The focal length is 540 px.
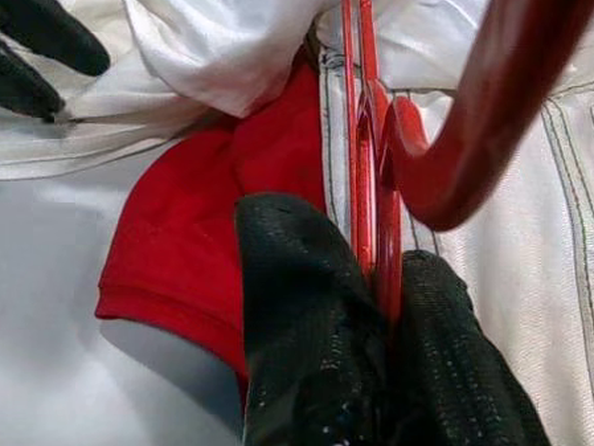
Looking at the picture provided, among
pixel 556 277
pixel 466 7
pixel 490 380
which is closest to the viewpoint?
pixel 490 380

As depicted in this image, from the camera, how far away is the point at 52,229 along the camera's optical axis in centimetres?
23.5

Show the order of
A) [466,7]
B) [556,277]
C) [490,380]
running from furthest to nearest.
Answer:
[466,7]
[556,277]
[490,380]

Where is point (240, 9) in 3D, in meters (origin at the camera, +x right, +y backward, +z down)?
(-0.024, -0.233, -0.093)

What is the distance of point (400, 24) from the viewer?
0.698 feet

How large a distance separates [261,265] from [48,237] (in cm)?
18.7

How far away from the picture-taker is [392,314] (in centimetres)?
7.3

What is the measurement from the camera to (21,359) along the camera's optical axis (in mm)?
196

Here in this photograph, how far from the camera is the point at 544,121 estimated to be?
0.658ft

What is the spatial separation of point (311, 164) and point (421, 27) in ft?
0.231

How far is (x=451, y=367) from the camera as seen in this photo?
2.34 inches

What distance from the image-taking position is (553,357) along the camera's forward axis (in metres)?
0.149

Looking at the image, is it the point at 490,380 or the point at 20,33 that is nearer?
the point at 490,380

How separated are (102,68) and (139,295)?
0.126 meters

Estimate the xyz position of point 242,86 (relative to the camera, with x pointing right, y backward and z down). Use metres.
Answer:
(-0.025, -0.255, -0.065)

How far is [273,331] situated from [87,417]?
142 millimetres

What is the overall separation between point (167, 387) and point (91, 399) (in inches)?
0.98

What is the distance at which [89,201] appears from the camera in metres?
0.247

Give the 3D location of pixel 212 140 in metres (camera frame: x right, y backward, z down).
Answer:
(-0.042, -0.271, -0.041)

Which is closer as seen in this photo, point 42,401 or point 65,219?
point 42,401

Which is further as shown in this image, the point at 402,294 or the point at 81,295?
the point at 81,295

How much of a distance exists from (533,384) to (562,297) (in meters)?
0.029

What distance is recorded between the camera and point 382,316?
0.072 meters
